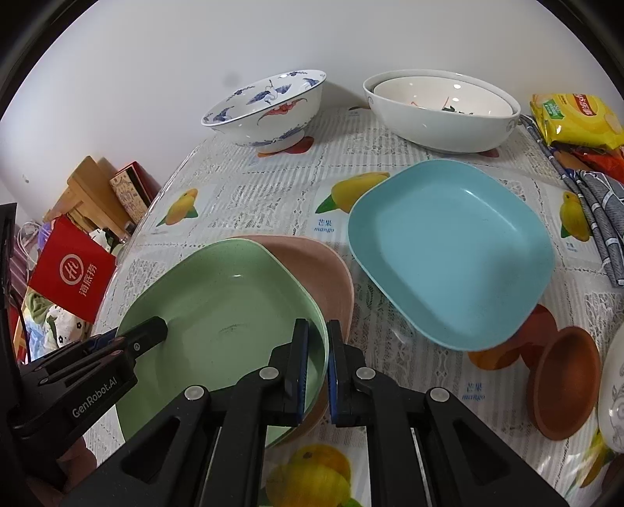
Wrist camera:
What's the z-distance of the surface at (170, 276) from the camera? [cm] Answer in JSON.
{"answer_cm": 15.6}

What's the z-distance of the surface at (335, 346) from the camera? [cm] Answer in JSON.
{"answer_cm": 9.4}

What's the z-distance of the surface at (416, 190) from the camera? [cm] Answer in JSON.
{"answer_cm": 18.5}

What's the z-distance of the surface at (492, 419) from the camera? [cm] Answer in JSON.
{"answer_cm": 9.6}

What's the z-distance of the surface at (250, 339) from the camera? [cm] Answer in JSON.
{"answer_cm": 13.8}

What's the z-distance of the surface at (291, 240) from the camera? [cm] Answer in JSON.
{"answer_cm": 17.0}

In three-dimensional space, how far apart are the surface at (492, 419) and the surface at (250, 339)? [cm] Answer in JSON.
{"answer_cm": 16.4}

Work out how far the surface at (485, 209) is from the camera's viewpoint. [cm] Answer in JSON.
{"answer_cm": 16.0}

